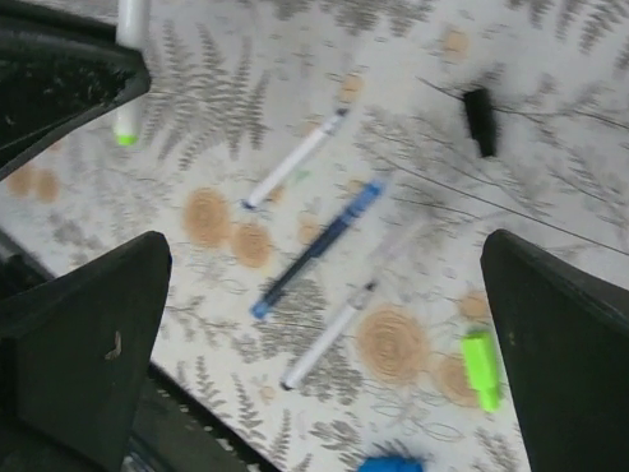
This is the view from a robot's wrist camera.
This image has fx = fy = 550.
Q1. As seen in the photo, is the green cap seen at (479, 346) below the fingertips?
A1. yes

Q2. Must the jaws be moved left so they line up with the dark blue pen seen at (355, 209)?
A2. no

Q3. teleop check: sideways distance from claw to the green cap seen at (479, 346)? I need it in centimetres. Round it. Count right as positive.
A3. 7

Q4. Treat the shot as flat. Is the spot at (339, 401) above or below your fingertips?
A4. below

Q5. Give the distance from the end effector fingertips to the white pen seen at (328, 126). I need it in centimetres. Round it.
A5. 17

